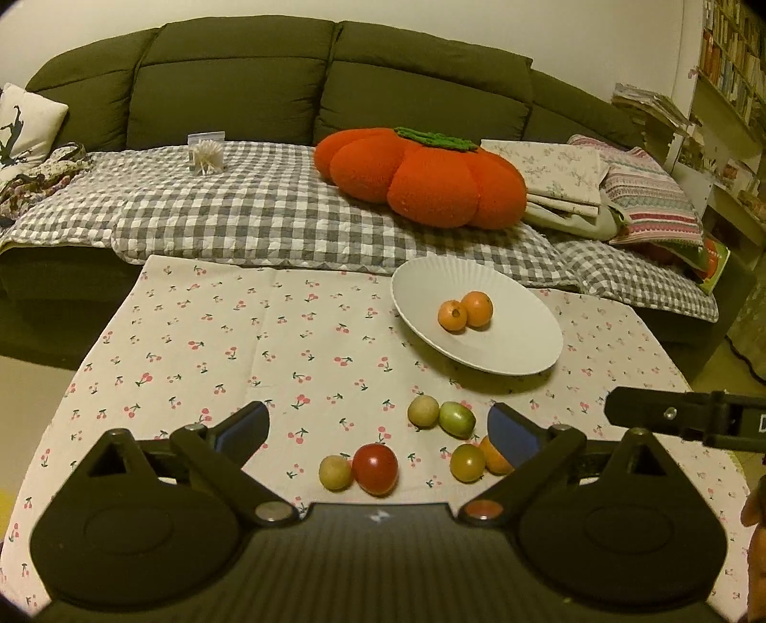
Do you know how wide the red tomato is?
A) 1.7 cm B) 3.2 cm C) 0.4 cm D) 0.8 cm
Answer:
B)
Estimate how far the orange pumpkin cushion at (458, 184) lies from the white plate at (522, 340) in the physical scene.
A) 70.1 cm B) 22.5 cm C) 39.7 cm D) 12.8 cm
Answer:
B)
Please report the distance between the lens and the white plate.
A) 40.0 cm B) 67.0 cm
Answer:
A)
